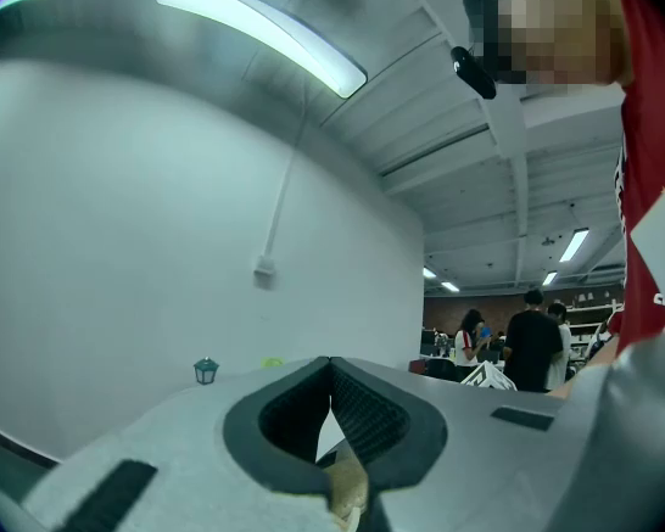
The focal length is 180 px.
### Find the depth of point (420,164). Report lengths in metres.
It's roughly 1.638 metres from the lens.

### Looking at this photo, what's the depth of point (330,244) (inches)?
About 50.6 inches.

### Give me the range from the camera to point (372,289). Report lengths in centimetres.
Roughly 151.9 centimetres from the viewpoint.

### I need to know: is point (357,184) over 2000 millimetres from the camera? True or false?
False.

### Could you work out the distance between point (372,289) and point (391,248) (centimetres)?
54.4 centimetres or so.

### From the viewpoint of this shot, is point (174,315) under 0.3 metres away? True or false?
False.

